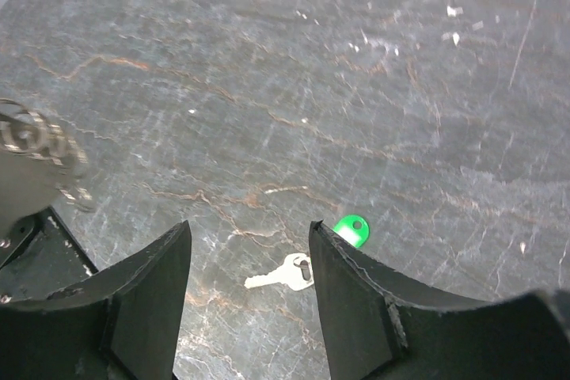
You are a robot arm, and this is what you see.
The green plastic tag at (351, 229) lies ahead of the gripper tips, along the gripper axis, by 5 cm.
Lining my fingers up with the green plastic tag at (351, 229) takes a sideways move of 7 cm to the right.
